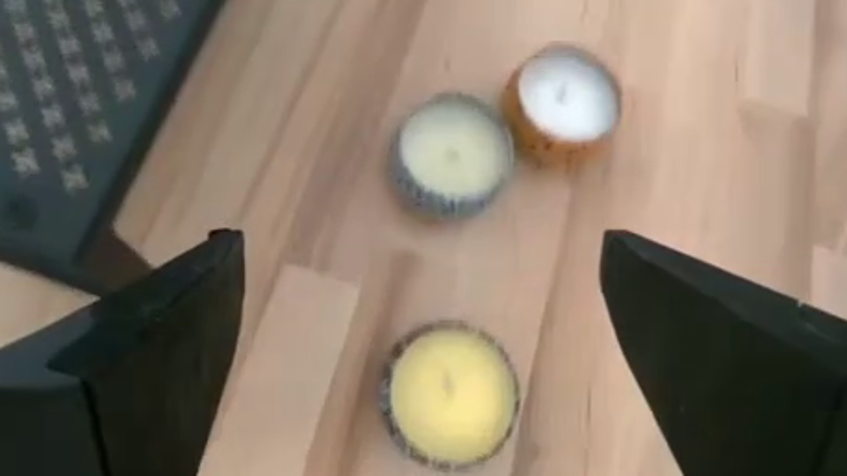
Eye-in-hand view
Question: How wide do my fingers need to spread to hold the candle cup located at [562, 95]? Measure in cm. Number only.
Answer: 6.3

Question: In the actual world, the small candle jar located at [451, 382] is how far from the candle cup located at [562, 95]? Measure in cm. Number only.
Answer: 15.9

Question: How far from the camera would you say the small candle jar located at [451, 382] is? Measure in cm. Number only.
Answer: 26.1

